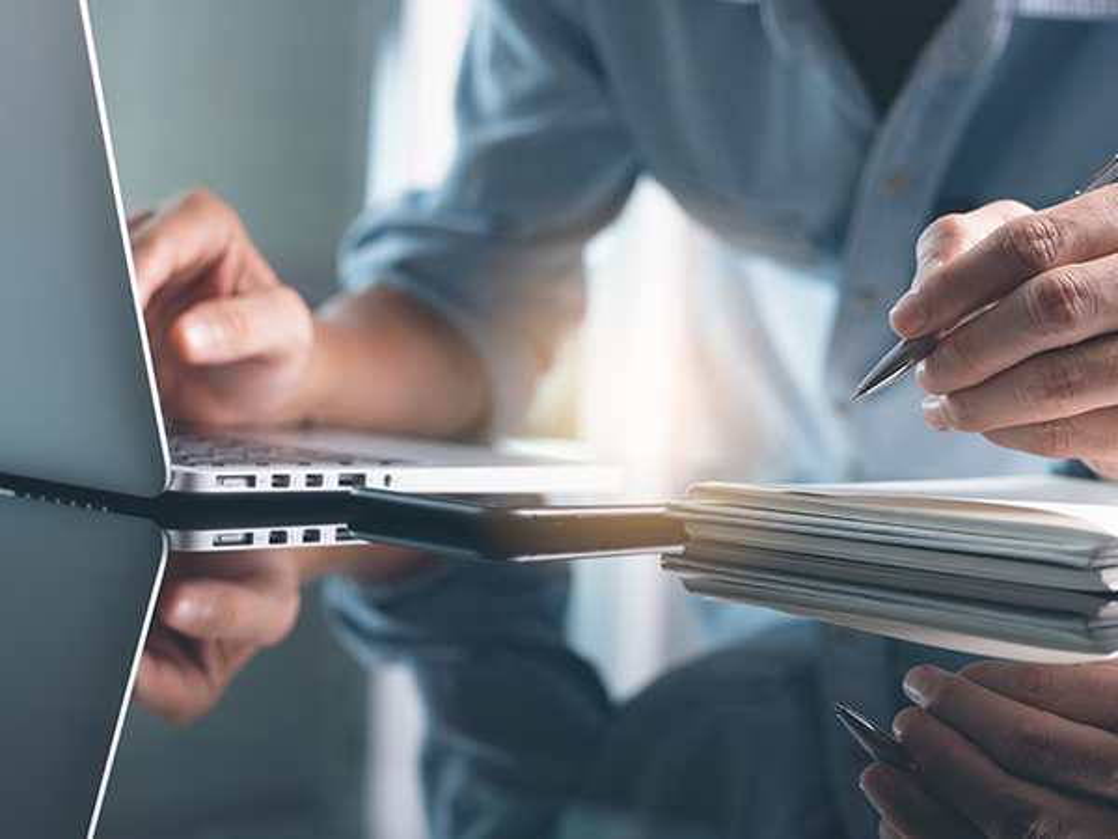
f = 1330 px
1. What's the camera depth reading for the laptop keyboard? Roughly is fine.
~686 millimetres.
